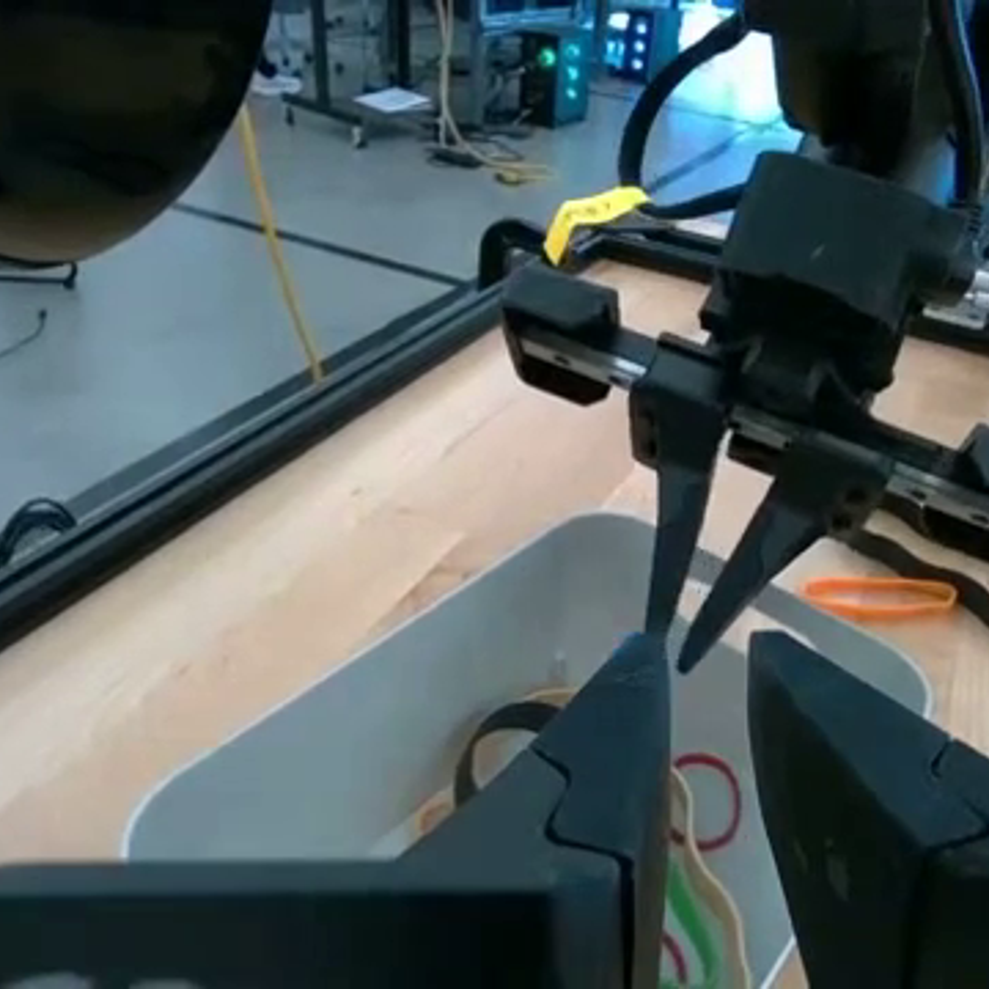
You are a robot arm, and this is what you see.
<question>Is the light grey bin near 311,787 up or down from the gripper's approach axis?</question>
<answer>down</answer>
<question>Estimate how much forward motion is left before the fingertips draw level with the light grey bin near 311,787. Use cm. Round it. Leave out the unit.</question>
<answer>11</answer>
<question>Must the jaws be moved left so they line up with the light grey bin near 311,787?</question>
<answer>Yes.</answer>
